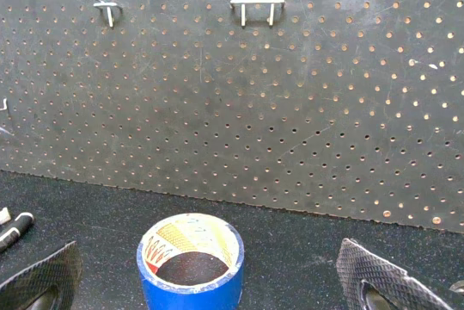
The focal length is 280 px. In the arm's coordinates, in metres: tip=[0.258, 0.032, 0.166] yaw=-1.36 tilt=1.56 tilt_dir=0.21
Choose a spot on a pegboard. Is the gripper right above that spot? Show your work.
Pegboard: pixel (311, 114)
Going straight down, the gripper lands: below the picture
Offset right in the picture ≈ 0.109 m
Offset up in the picture ≈ 0.227 m
Picture right, in the arm's axes = (cos(yaw), sin(yaw)) = (cos(-1.36), sin(-1.36)) = (0.209, -0.978)
Picture up, in the arm's axes = (-sin(yaw), cos(yaw)) = (0.978, 0.209)
Move = offset right × picture right + offset up × picture up = 0.109 × (0.209, -0.978) + 0.227 × (0.978, 0.209) = (0.245, -0.059) m
New position = tip + move = (0.258, 0.032) + (0.245, -0.059) = (0.503, -0.027) m
Distance to move = √(0.245² + (-0.059)²) = 0.252 m
Lined up (within 0.02 m)? 0.252 ≥ 0.02, so no
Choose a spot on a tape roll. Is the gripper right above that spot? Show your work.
Tape roll: pixel (191, 232)
Going straight down, the gripper lands: below the picture
Offset right in the picture ≈ -0.021 m
Offset up in the picture ≈ 0.135 m
Picture right, in the arm's axes = (cos(yaw), sin(yaw)) = (cos(-1.36), sin(-1.36)) = (0.209, -0.978)
Picture up, in the arm's axes = (-sin(yaw), cos(yaw)) = (0.978, 0.209)
Move = offset right × picture right + offset up × picture up = -0.021 × (0.209, -0.978) + 0.135 × (0.978, 0.209) = (0.128, 0.049) m
New position = tip + move = (0.258, 0.032) + (0.128, 0.049) = (0.386, 0.081) m
Distance to move = √(0.128² + 0.049²) = 0.137 m
Lined up (within 0.02 m)? 0.137 ≥ 0.02, so no
